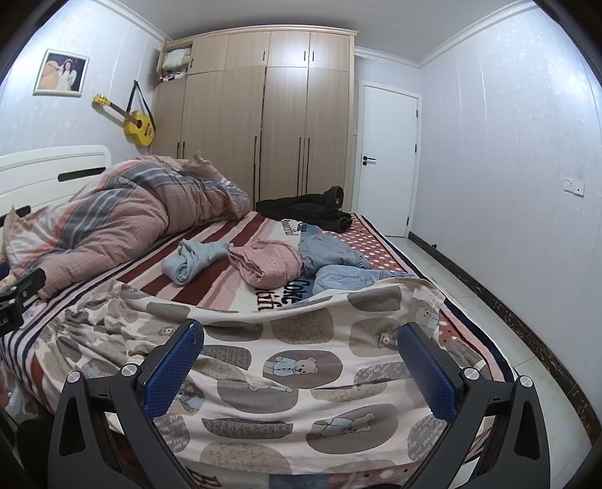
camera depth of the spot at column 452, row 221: 77.5 inches
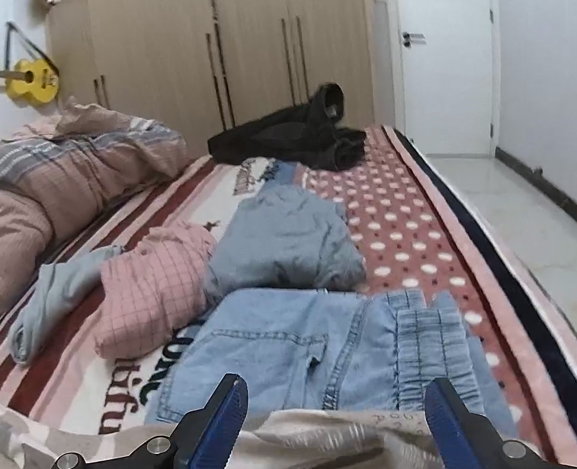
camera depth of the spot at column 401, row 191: 24.8 inches
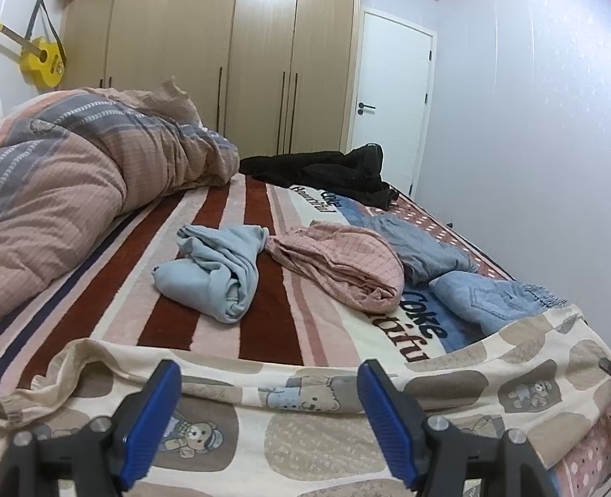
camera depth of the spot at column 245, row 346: 13.6 inches
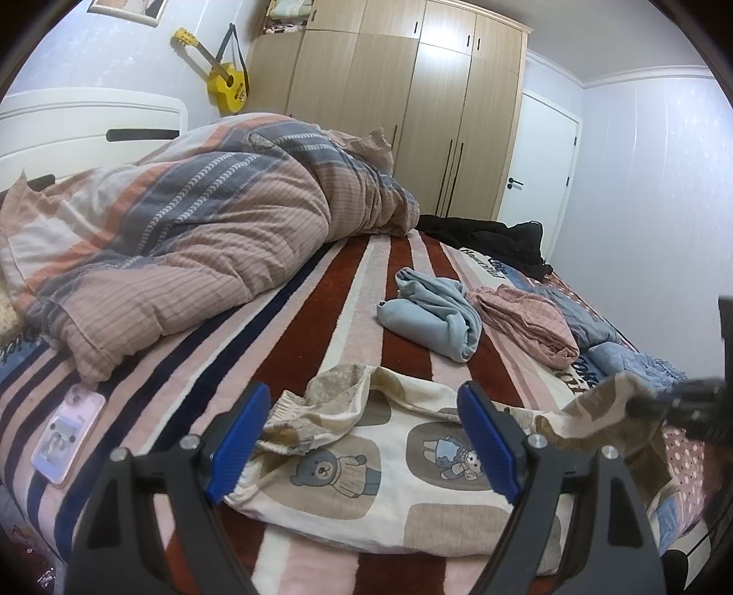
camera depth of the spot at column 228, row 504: 6.7 inches
